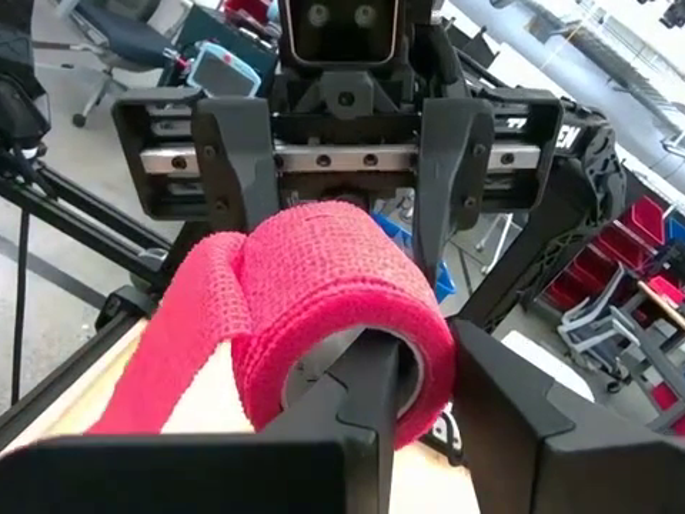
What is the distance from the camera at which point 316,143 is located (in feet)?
0.656

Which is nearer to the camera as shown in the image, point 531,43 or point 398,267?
point 398,267

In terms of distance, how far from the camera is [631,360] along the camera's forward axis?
349.4 centimetres

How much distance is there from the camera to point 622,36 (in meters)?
4.143

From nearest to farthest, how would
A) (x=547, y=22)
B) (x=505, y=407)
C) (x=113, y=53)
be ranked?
1. (x=505, y=407)
2. (x=113, y=53)
3. (x=547, y=22)

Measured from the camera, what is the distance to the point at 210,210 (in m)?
0.193

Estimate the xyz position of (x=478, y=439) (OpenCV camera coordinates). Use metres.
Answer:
(0.024, 0.032, 0.080)

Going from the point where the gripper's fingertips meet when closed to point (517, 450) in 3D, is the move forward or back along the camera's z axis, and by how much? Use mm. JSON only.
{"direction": "back", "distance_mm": 43}

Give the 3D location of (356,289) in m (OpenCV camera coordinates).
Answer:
(0.003, 0.006, 0.082)

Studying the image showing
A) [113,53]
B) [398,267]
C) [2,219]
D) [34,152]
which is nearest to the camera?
[398,267]

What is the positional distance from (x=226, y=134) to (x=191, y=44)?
2.339 metres

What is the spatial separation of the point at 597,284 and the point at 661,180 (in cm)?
146.1

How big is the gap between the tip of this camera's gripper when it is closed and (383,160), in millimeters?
108

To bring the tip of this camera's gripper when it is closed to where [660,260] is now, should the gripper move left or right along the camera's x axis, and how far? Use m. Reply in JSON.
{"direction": "right", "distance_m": 2.823}

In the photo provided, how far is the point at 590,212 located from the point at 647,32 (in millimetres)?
4645

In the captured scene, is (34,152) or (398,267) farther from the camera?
(34,152)

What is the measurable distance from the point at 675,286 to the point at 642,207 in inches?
31.18

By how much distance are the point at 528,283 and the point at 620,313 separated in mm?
3464

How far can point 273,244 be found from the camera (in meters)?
0.105

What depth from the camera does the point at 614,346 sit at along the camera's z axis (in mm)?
3414

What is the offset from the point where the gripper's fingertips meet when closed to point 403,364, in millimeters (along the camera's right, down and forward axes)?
(-8, 2, -16)

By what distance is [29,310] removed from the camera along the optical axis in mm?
1490

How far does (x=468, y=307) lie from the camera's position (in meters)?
0.565

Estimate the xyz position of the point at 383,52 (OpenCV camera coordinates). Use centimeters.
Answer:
(1.8, -8.7, 19.4)

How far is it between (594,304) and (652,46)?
8.111ft

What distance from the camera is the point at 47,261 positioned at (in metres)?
1.689

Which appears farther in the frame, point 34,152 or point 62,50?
point 62,50
